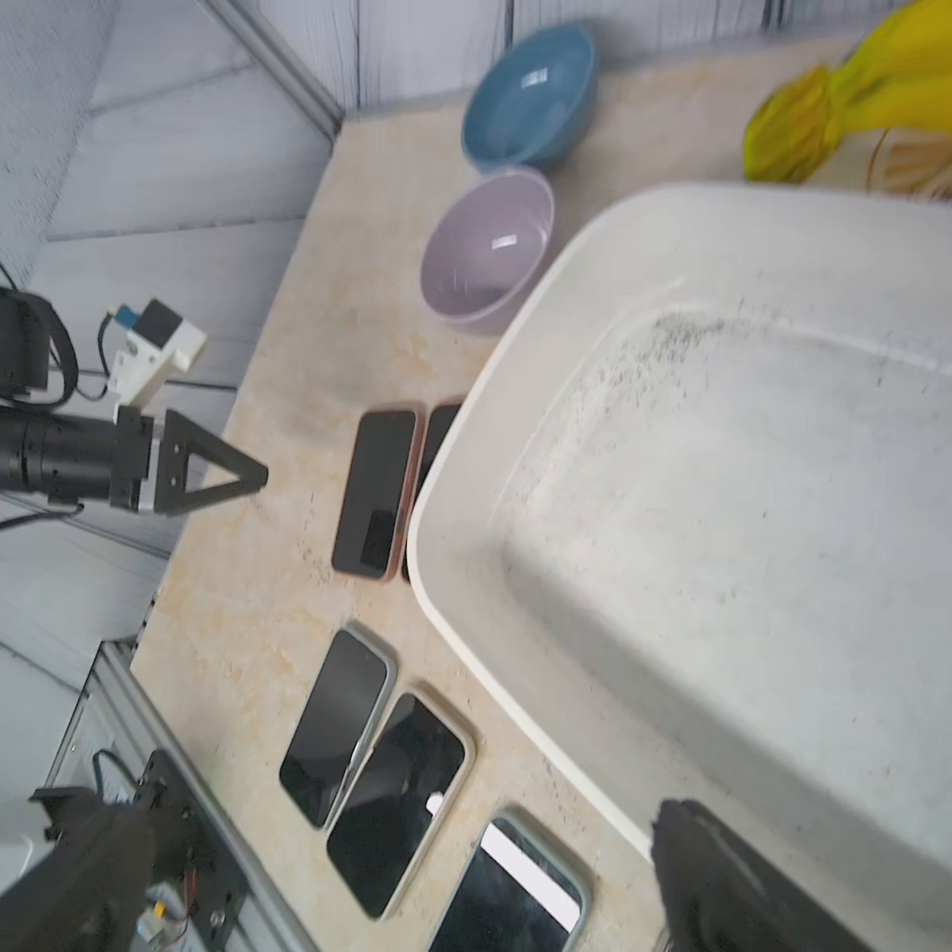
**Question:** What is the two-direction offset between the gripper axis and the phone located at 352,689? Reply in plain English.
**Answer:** Aligning the claw with the phone located at 352,689 in the gripper's frame takes 4.6 cm to the left and 24.6 cm down.

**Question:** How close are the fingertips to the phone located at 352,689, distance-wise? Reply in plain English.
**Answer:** The phone located at 352,689 lies roughly 37.0 cm from the fingertips.

